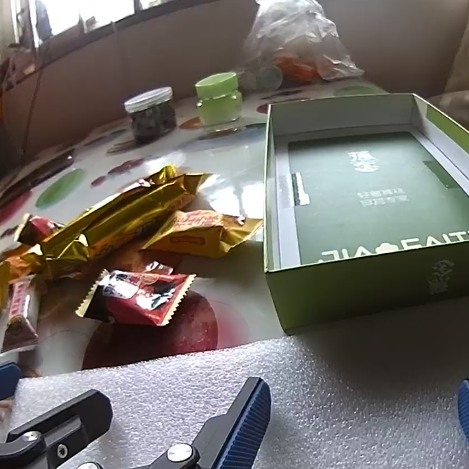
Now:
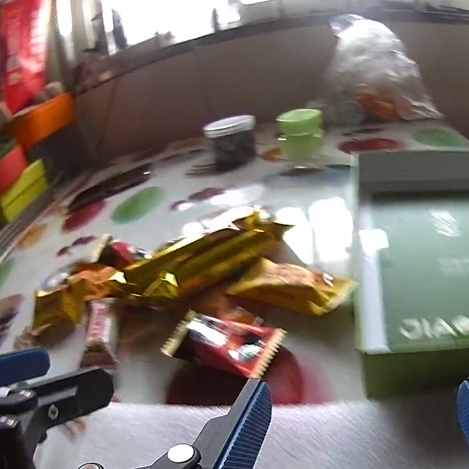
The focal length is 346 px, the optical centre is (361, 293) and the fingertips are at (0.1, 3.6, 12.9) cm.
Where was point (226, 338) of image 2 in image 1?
[136, 288]
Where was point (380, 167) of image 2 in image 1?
[294, 115]
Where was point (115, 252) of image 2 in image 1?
[34, 228]
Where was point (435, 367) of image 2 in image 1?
[348, 285]
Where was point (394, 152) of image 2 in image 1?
[309, 101]
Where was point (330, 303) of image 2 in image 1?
[242, 241]
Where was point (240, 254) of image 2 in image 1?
[154, 209]
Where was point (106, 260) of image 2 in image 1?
[27, 239]
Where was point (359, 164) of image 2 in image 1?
[271, 113]
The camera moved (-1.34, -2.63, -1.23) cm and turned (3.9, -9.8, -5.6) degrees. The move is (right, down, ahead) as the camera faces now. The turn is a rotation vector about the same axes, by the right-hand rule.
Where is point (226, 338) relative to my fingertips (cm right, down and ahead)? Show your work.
Match in image 1: (136, 288)
Lens distortion: too large to triangulate
Estimated depth ≈ 18.3 cm
Right of the camera ≈ -7.6 cm
Down from the camera ≈ 2.6 cm
Offset = (right, down, depth) - fingertips = (-7.6, 2.6, 18.3) - (0.1, 3.6, 12.9) = (-7.7, -1.0, 5.4) cm
Between the fingers? no
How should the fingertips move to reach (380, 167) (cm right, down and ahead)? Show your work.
Match in image 1: (294, 115)
Lens distortion: too large to triangulate
Estimated depth ≈ 33.1 cm
Right of the camera ≈ 1.9 cm
Down from the camera ≈ -12.6 cm
Offset = (right, down, depth) - fingertips = (1.9, -12.6, 33.1) - (0.1, 3.6, 12.9) = (1.8, -16.2, 20.2) cm
Between the fingers? no
